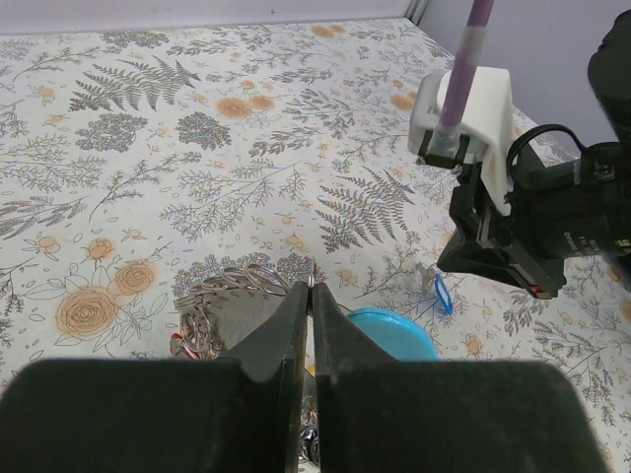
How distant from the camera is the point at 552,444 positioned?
30mm

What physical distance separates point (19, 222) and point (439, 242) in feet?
1.275

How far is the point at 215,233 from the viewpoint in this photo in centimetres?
34.6

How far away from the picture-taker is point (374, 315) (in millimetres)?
156

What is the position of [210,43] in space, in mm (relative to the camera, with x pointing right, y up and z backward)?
(-150, 276, -530)

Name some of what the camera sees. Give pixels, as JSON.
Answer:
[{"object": "keyring", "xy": [443, 293]}]

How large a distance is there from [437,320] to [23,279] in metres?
0.339

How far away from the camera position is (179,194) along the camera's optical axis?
0.361 metres

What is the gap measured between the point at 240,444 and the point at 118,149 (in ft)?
1.304

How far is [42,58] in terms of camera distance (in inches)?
16.53

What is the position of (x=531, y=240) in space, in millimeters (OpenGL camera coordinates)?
(124, 0, -221)

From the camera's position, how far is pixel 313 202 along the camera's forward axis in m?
0.402

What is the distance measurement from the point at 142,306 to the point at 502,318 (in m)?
0.330

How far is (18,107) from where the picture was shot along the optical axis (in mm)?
369

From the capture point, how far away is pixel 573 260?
1.528 ft

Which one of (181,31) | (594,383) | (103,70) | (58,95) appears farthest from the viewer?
(181,31)

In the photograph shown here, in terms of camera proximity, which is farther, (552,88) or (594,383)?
(552,88)

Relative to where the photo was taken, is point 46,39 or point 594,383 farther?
point 46,39
